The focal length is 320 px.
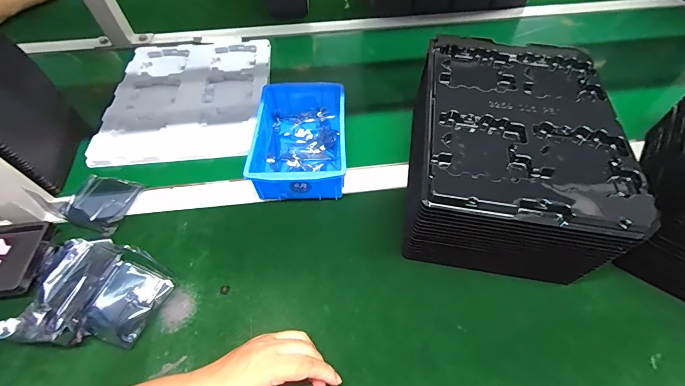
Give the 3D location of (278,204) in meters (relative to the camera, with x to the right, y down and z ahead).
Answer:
(-0.093, 0.016, 0.463)

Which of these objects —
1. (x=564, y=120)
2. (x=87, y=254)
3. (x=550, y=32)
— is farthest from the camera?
(x=550, y=32)

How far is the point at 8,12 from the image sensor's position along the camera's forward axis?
2.548 feet

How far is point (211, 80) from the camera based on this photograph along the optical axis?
625 millimetres

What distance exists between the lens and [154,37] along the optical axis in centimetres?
73.0

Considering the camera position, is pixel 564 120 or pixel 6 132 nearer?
pixel 564 120

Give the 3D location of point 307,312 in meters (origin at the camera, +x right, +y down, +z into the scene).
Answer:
(-0.041, 0.139, 0.372)

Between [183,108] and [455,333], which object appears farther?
[183,108]

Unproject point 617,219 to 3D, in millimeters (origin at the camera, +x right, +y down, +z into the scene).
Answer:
(246, 24, 285)

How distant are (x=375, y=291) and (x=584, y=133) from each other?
29.5cm

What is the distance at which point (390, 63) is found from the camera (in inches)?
26.23

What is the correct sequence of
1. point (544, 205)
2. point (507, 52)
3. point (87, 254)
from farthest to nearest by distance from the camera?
point (507, 52) → point (87, 254) → point (544, 205)

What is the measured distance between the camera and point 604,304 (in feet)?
1.225

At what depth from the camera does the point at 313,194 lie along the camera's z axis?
1.489 ft

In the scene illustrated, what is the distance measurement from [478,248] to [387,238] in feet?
0.372

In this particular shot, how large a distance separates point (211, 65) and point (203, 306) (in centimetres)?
48.9

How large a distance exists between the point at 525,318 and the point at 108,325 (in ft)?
1.541

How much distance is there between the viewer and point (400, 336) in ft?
1.165

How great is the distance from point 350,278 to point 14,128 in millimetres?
483

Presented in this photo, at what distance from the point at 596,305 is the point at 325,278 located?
1.046ft

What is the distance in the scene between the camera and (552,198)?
0.297m

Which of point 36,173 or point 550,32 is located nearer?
point 36,173

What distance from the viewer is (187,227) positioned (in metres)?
0.441
